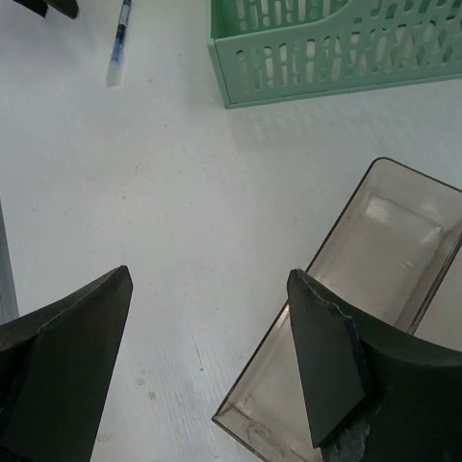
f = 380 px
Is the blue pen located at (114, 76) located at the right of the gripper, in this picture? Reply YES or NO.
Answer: NO
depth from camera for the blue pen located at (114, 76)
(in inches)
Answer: about 17 inches
